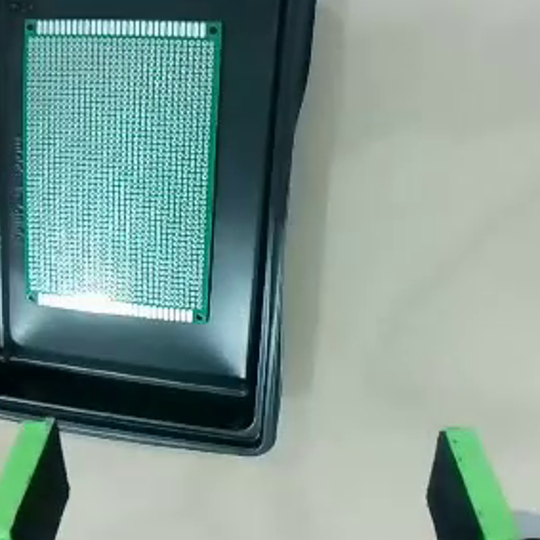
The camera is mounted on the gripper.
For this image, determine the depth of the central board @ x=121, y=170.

10.4 inches

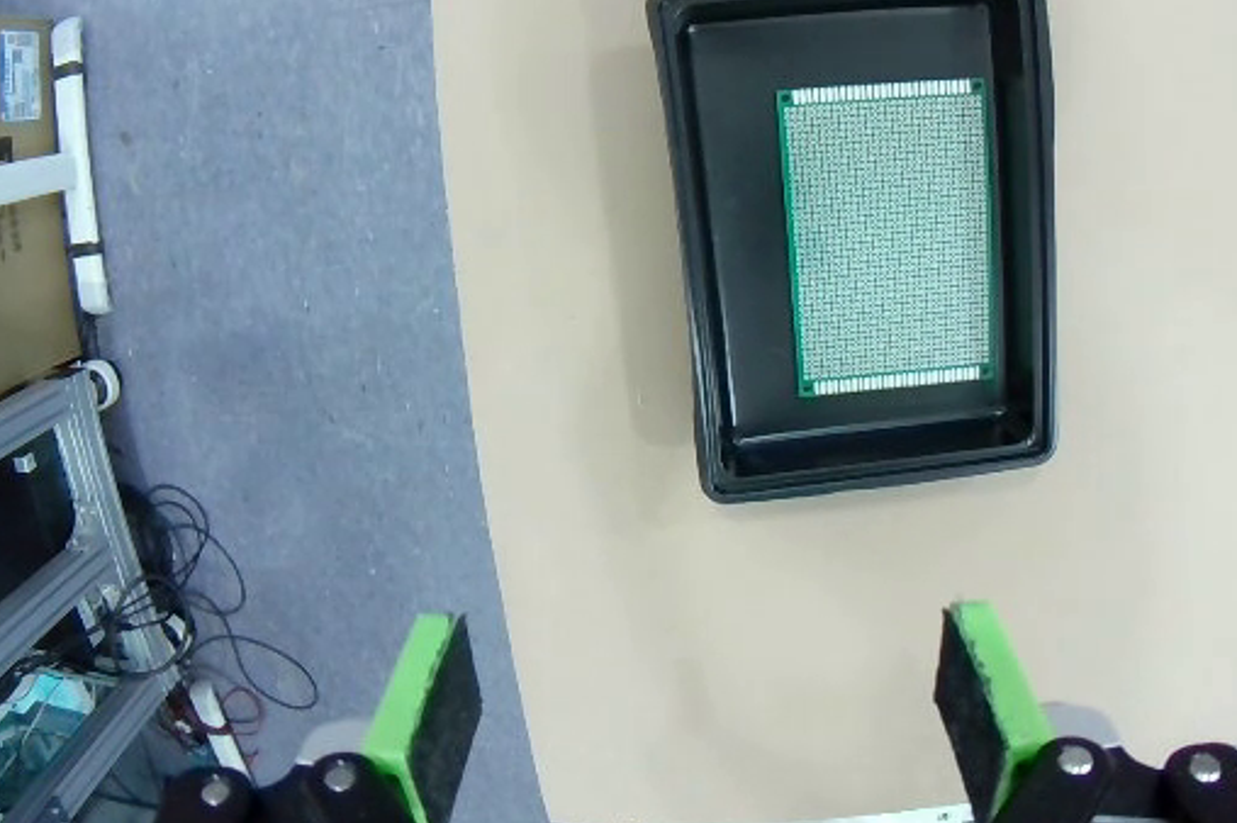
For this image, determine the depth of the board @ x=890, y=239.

13.0 inches

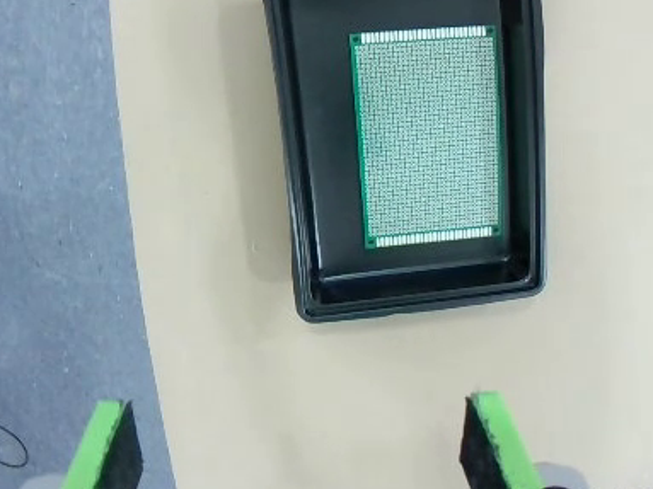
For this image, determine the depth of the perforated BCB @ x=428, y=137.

13.0 inches

